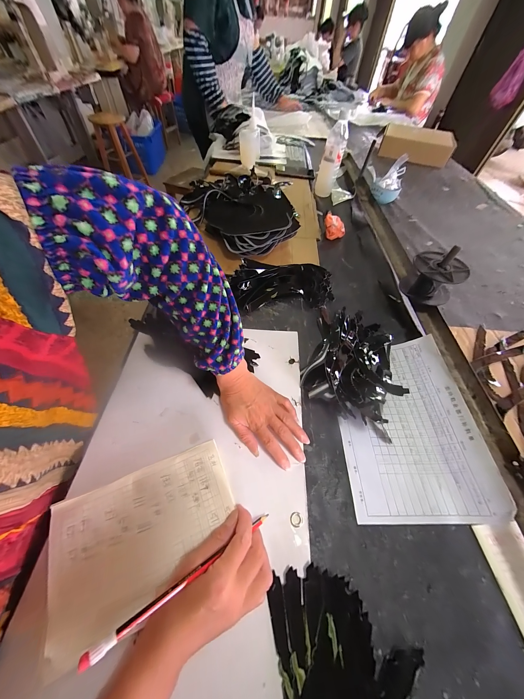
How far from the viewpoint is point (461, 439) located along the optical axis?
0.340 meters

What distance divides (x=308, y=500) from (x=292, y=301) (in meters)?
0.388

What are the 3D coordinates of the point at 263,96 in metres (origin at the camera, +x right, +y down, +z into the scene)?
(0.011, -1.852, 1.664)

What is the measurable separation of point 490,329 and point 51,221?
2.464ft

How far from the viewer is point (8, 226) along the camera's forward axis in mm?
137

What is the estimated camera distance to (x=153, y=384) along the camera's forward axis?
0.393m

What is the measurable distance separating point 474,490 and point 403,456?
3.44 inches

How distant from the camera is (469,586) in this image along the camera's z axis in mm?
277

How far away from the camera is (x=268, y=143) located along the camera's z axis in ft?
3.481

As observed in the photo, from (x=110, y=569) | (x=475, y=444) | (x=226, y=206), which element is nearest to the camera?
(x=110, y=569)

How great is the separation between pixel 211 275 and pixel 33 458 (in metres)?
0.265

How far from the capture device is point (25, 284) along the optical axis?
0.154 m

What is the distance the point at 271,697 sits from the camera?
0.214 metres

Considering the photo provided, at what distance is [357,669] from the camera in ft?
0.688

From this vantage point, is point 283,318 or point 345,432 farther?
point 283,318

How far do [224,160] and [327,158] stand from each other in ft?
1.596

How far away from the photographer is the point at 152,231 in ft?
0.670

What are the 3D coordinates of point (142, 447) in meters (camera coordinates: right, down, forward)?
(-0.177, 0.145, 0.337)

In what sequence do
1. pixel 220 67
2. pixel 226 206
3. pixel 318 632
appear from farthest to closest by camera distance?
pixel 220 67
pixel 226 206
pixel 318 632

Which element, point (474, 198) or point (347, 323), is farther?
point (474, 198)

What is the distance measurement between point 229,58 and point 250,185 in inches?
50.39

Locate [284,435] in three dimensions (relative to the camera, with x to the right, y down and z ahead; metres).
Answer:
(0.032, 0.125, 0.331)

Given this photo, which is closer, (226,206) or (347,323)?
(347,323)
